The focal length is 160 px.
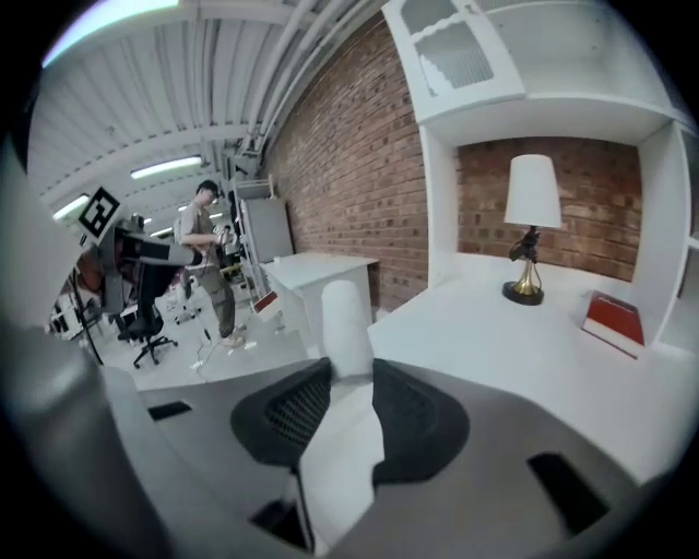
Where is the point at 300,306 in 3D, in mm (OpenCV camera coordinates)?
(-372, 187, 1161)

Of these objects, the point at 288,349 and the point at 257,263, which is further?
the point at 257,263

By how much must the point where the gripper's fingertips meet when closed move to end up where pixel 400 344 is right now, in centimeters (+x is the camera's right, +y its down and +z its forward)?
(10.1, 7.3, 20.1)

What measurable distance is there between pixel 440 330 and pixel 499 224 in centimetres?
54.3

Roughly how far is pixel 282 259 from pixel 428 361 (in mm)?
1806

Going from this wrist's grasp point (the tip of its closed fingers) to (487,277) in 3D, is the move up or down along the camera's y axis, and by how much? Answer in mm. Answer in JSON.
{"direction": "up", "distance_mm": 63}

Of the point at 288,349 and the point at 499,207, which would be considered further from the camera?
the point at 288,349

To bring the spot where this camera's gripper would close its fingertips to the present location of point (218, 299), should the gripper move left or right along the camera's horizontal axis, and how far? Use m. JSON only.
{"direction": "left", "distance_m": 1.405}

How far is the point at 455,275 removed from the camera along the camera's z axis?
0.595 m

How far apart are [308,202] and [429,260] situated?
5.174 feet

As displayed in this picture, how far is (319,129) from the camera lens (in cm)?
115.7

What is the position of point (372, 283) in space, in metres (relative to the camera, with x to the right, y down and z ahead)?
(0.154, 0.021, 1.232)

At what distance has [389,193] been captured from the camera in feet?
2.890

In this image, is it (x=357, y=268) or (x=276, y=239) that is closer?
(x=357, y=268)

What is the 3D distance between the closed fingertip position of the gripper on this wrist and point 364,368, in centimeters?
1.7

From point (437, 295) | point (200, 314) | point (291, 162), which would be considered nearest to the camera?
point (437, 295)

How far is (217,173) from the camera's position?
3.057 metres

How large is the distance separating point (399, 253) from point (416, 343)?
2.410ft

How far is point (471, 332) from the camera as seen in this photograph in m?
0.298

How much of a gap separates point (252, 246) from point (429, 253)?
2.180 metres

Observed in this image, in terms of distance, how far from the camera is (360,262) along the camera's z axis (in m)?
1.089

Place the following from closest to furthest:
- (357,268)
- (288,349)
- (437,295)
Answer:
(437,295), (357,268), (288,349)

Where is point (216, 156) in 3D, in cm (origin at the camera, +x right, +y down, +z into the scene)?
(-285.8, -261.6, 241.5)

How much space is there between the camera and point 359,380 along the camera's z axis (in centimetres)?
10.4

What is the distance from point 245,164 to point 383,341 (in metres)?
3.921

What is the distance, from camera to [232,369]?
1241 millimetres

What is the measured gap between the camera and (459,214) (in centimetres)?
63.0
